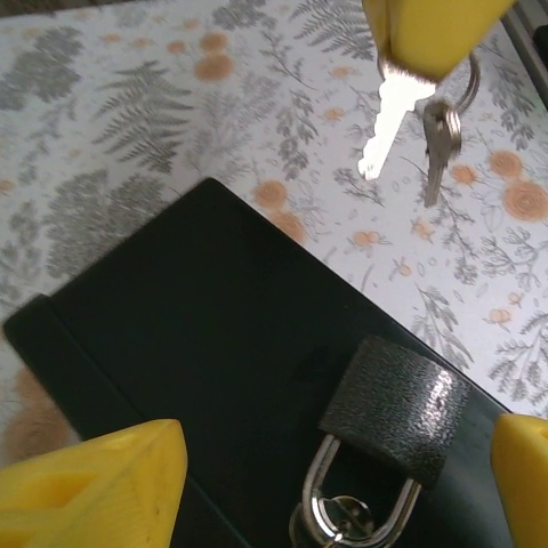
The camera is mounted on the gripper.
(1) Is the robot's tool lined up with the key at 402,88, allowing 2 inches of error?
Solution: no
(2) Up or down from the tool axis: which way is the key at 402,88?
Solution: up
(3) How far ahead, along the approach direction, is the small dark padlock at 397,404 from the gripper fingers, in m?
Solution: 0.013
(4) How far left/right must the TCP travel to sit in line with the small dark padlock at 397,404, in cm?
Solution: right by 1.5
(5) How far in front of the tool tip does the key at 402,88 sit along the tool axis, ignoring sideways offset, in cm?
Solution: 4.3
